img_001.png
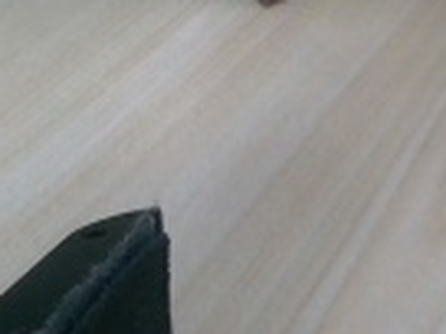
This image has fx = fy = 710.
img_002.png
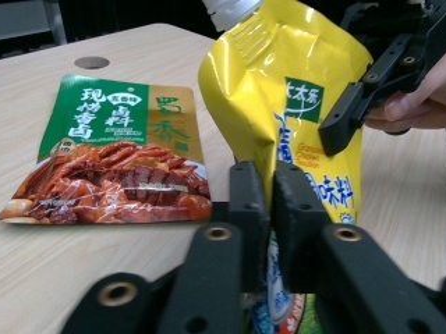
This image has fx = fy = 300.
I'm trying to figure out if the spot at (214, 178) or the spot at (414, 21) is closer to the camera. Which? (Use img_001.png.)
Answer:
spot at (214, 178)
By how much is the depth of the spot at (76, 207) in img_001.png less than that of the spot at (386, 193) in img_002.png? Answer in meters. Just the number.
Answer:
0.163
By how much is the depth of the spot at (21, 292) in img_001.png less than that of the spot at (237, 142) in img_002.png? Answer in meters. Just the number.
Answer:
0.047
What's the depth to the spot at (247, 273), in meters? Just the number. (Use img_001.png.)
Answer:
0.145
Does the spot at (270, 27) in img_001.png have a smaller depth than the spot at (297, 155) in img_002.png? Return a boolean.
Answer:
False
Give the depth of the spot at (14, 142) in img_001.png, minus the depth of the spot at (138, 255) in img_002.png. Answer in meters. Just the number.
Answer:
-0.070
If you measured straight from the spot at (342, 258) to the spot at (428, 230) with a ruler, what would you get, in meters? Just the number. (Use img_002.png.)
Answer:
0.285
